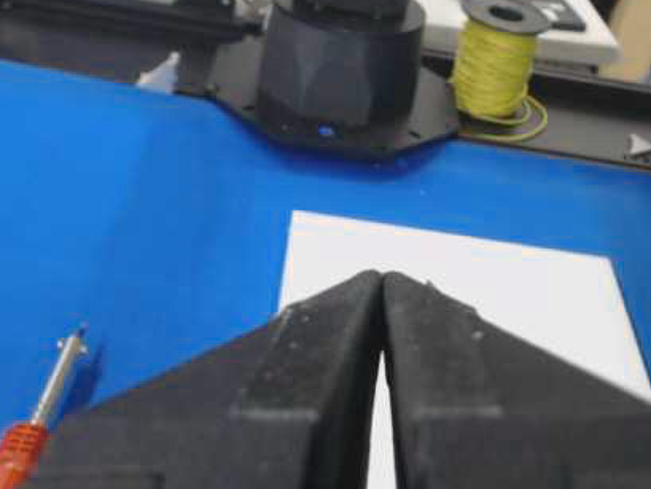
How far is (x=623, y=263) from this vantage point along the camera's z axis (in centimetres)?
72.0

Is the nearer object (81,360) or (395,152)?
(81,360)

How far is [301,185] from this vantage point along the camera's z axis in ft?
2.428

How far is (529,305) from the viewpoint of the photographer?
0.658m

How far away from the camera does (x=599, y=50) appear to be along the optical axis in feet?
3.773

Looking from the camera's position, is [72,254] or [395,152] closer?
[72,254]

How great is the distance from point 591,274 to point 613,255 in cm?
4.0

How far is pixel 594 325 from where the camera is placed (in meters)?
0.650

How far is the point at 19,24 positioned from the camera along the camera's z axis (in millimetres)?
938

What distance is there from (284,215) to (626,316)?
236 millimetres

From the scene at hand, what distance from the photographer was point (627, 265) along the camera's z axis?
2.365 ft

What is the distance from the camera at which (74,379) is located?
54.0 centimetres

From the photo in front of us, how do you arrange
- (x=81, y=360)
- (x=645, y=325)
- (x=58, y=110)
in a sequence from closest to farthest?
(x=81, y=360) → (x=645, y=325) → (x=58, y=110)

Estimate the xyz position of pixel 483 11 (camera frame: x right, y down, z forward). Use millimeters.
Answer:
(129, -190, 840)

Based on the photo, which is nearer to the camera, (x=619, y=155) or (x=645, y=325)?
(x=645, y=325)

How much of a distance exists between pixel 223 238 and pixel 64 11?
0.399 metres

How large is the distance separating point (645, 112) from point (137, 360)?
595mm

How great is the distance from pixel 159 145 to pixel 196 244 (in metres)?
0.129

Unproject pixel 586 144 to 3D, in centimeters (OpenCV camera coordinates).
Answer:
(22.5, -8.7, 88.3)

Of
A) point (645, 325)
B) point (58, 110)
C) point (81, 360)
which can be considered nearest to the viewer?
point (81, 360)

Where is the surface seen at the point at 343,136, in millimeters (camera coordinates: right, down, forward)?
(13, -80, 762)

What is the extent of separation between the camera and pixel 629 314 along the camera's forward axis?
2.191 feet

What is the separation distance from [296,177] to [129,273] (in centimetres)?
17.0
